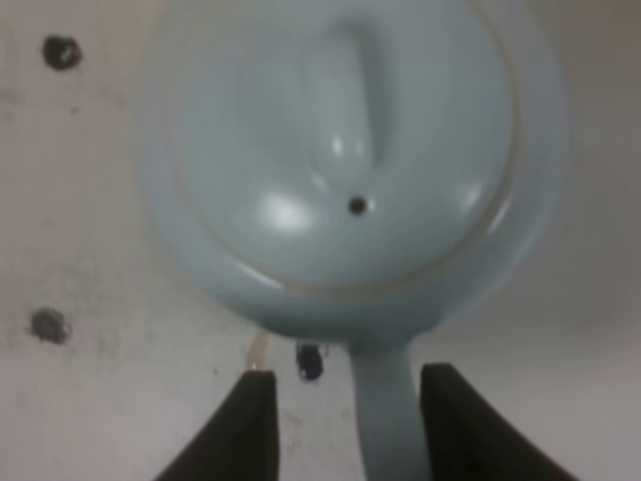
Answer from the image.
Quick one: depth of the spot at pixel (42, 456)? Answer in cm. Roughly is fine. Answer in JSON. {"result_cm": 17}
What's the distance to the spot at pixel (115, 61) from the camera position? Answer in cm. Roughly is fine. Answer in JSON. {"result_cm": 16}
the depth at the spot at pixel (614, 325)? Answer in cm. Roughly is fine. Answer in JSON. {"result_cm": 16}
